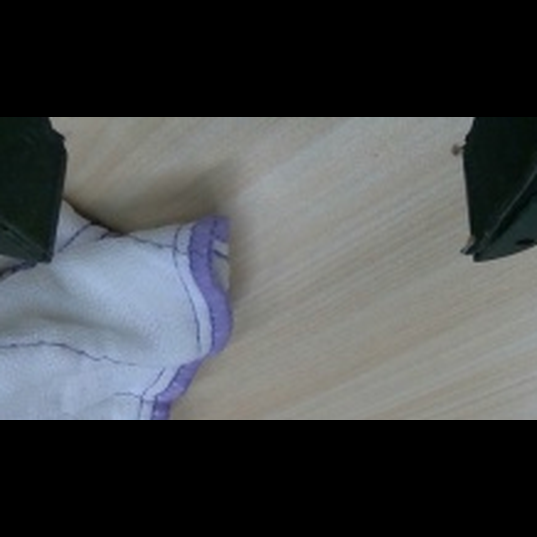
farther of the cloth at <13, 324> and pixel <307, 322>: Pixel <307, 322>.
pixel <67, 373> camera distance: 16.1 cm.
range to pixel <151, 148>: 15.1 cm.
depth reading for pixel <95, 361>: 16.0 cm.
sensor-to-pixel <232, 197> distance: 15.7 cm.
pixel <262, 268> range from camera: 17.0 cm.
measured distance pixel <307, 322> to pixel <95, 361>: 6.8 cm.
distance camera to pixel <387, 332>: 17.8 cm.
